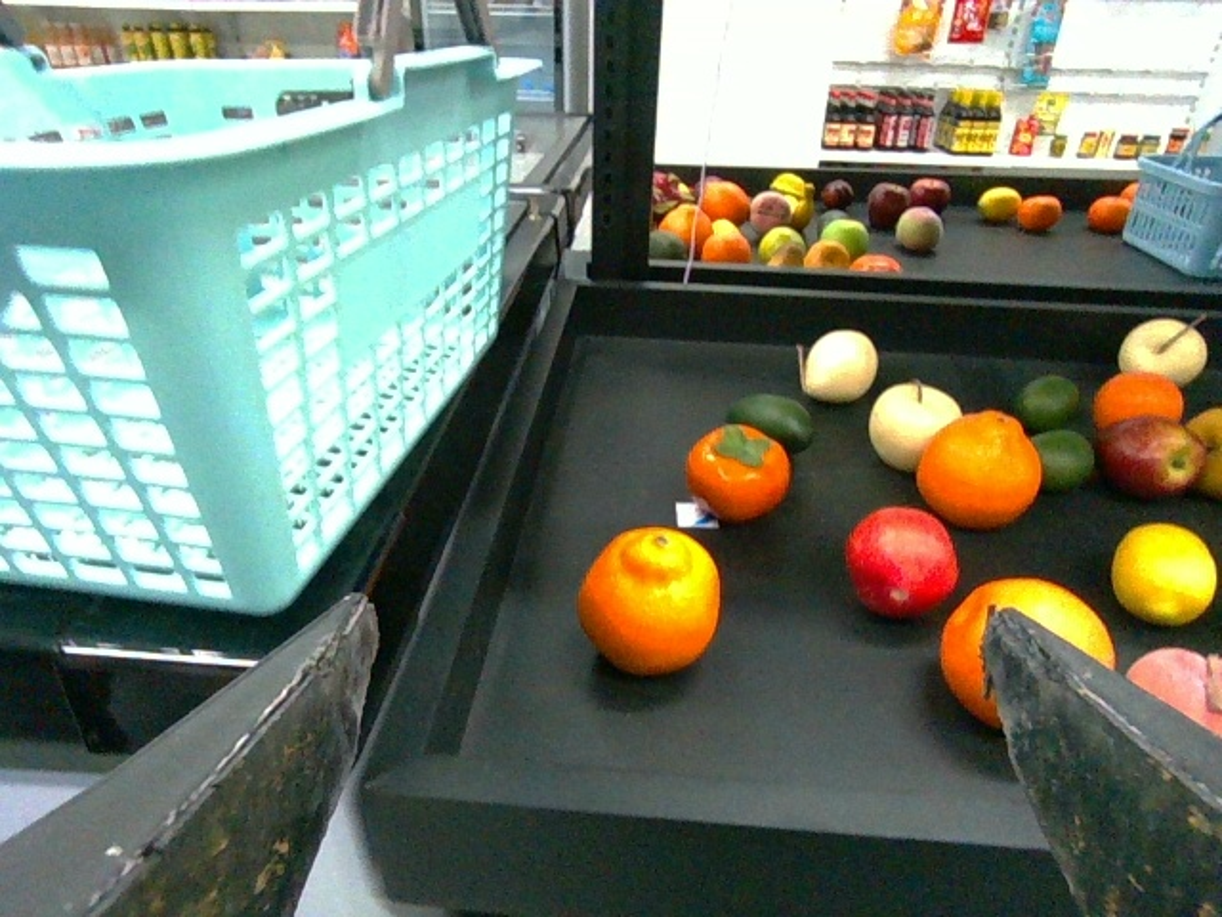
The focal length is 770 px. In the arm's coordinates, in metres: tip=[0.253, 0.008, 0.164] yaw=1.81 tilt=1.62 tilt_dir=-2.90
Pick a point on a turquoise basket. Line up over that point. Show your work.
Turquoise basket: pixel (231, 308)
Going straight down, the gripper lands: below the image
Offset right in the image ≈ -0.127 m
Offset up in the image ≈ 0.154 m
Image right, in the arm's axes = (cos(yaw), sin(yaw)) = (cos(1.81), sin(1.81)) = (-0.237, 0.972)
Image up, in the arm's axes = (-sin(yaw), cos(yaw)) = (-0.972, -0.237)
Move = offset right × image right + offset up × image up = -0.127 × (-0.237, 0.972) + 0.154 × (-0.972, -0.237) = (-0.120, -0.160) m
New position = tip + move = (0.253, 0.008) + (-0.120, -0.160) = (0.133, -0.152) m
Distance to move = √((-0.120)² + (-0.160)²) = 0.200 m
Lined up before moving (within 0.02 m)? 0.200 ≥ 0.02, so no
